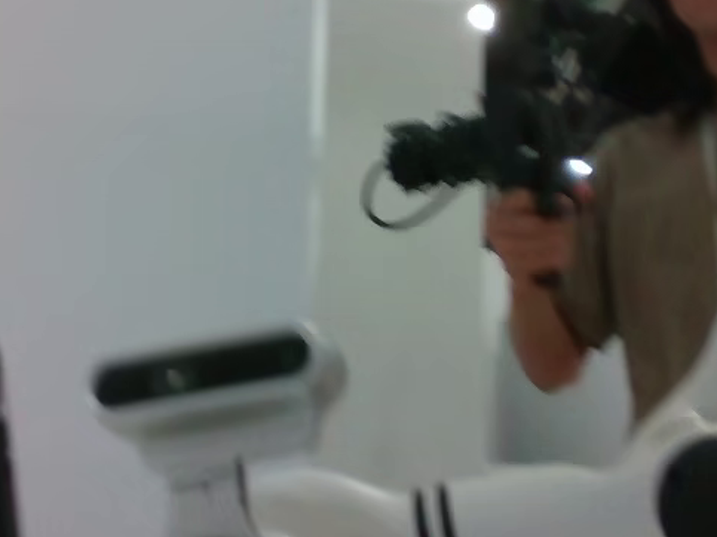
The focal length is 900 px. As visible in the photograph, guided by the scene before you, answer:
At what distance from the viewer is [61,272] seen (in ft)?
2.466

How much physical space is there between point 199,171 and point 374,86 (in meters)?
1.370

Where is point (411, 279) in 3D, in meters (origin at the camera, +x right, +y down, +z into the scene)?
(0.107, 0.022, 1.814)

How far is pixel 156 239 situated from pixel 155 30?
7.70 inches

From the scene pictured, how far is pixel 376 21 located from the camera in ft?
7.074

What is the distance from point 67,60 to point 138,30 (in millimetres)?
68

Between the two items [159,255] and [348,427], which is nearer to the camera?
[159,255]

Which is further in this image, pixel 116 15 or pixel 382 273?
pixel 382 273

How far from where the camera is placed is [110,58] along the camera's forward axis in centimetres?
80.2

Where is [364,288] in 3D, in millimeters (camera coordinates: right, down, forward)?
(12, 40, 1797)

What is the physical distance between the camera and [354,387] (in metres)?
1.727

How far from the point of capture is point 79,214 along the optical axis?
2.510ft

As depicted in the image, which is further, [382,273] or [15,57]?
[382,273]

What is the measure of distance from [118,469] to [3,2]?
426 millimetres

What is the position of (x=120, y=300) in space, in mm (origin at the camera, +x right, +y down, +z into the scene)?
(-197, 26, 751)

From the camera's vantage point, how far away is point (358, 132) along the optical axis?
2042 mm

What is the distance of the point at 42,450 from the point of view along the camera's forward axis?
0.716 metres

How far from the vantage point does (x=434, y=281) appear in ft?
5.957

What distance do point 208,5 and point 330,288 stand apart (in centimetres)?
100.7

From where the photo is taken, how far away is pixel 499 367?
3277 millimetres

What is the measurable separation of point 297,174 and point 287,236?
5.8 cm
